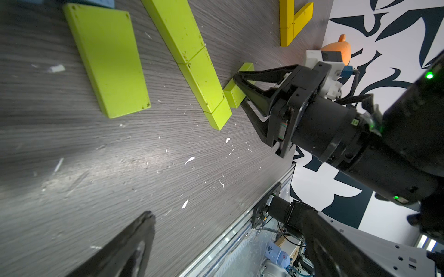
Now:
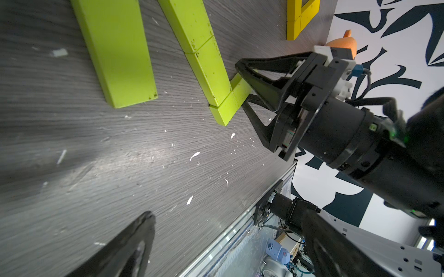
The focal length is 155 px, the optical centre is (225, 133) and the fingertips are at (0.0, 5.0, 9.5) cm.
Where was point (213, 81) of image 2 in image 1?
[206, 89]
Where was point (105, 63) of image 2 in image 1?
[99, 75]
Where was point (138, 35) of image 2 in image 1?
[131, 48]
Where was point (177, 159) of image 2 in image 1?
[172, 164]
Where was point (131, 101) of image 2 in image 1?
[125, 111]
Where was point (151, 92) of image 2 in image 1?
[144, 102]
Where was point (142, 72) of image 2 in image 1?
[135, 84]
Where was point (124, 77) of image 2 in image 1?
[118, 89]
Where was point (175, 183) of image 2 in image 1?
[170, 187]
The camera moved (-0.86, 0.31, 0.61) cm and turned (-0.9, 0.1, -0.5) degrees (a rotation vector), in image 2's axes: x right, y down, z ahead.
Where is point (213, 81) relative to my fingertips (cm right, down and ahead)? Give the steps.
Same point in image 1: (206, 89)
Lens distortion: small
Corrected for the turn = (206, 89) rotated by (0.9, -0.1, 0.5) degrees = (206, 86)
Disparity in x = 206 - 213 = -7 px, too small to triangulate
Depth by eye ≈ 15.7 cm
Right of the camera ≈ -1.2 cm
Down from the camera ≈ -4.9 cm
From the fingertips = (right, down, depth) - fingertips = (-1.2, -4.9, 15.7) - (0.0, 5.0, 9.5) = (-1.2, -9.9, 6.2) cm
Would closing now pinch that exact spot? no
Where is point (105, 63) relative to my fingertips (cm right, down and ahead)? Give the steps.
Same point in image 1: (99, 75)
Lens distortion: small
Corrected for the turn = (99, 75) rotated by (0.9, -0.1, 0.5) degrees = (98, 71)
Disparity in y = 71 - 63 = 8 px, too small to triangulate
Depth by eye ≈ 8.9 cm
Right of the camera ≈ -6.9 cm
Down from the camera ≈ -3.8 cm
From the fingertips = (right, down, depth) - fingertips = (-6.9, -3.8, 8.9) - (0.0, 5.0, 9.5) = (-6.9, -8.8, -0.6) cm
Would closing now pinch that exact spot? no
